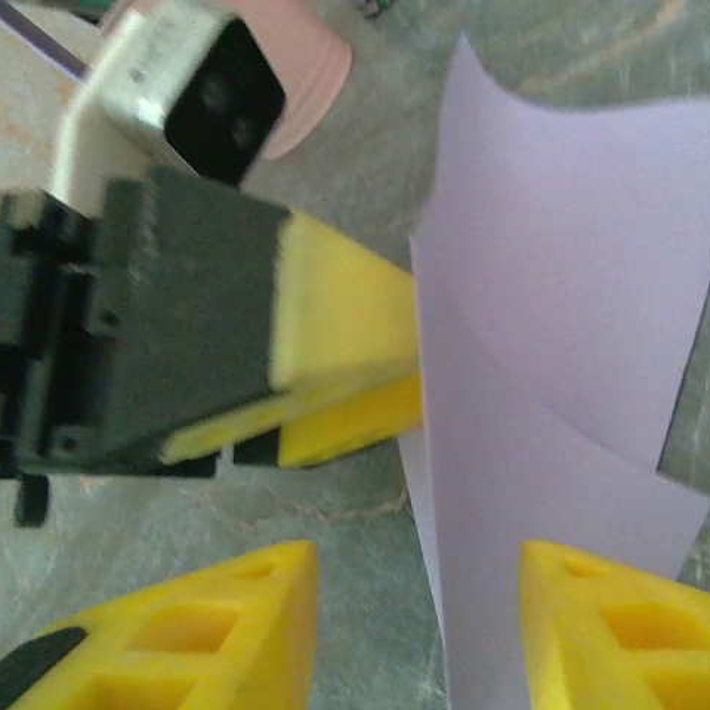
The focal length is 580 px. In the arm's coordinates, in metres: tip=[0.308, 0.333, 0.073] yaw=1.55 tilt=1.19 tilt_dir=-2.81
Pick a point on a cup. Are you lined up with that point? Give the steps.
Cup: at (308, 82)
Where the gripper would land if it went straight down: (588, 615)
Offset right in the picture ≈ -0.109 m
Offset up in the picture ≈ 0.299 m
Picture right, in the arm's axes = (cos(yaw), sin(yaw)) = (cos(1.55), sin(1.55)) = (0.021, 1.000)
Picture up, in the arm's axes = (-sin(yaw), cos(yaw)) = (-1.000, 0.021)
Move = offset right × picture right + offset up × picture up = -0.109 × (0.021, 1.000) + 0.299 × (-1.000, 0.021) = (-0.301, -0.103) m
Goal = tip + move = (0.308, 0.333) + (-0.301, -0.103) = (0.007, 0.230) m
Distance to move = √((-0.301)² + (-0.103)²) = 0.318 m
Lined up (within 0.02 m)? 0.318 ≥ 0.02, so no
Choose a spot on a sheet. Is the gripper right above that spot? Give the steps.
Sheet: at (574, 266)
Where the gripper would land if it went straight down: (588, 615)
Offset right in the picture ≈ 0.015 m, ignoring height (the point only appears left of the landing spot because of the viewpoint)
Offset up in the picture ≈ 0.093 m
Picture right, in the arm's axes = (cos(yaw), sin(yaw)) = (cos(1.55), sin(1.55)) = (0.021, 1.000)
Picture up, in the arm's axes = (-sin(yaw), cos(yaw)) = (-1.000, 0.021)
Move = offset right × picture right + offset up × picture up = 0.015 × (0.021, 1.000) + 0.093 × (-1.000, 0.021) = (-0.093, 0.017) m
Goal = tip + move = (0.308, 0.333) + (-0.093, 0.017) = (0.215, 0.350) m
Distance to move = √((-0.093)² + 0.017²) = 0.095 m
Lined up (within 0.02 m)? 0.095 ≥ 0.02, so no
